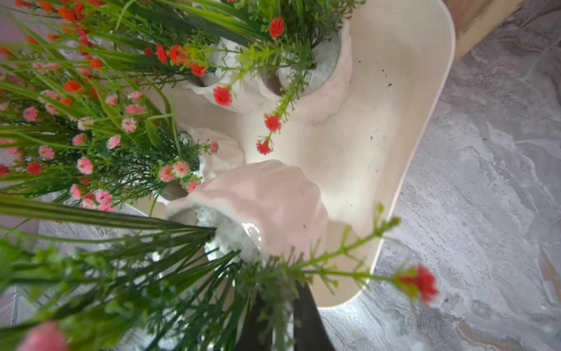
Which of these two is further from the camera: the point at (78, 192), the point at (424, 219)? the point at (424, 219)
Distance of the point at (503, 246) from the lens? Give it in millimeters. 193mm
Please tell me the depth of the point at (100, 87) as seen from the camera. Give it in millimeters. 147mm
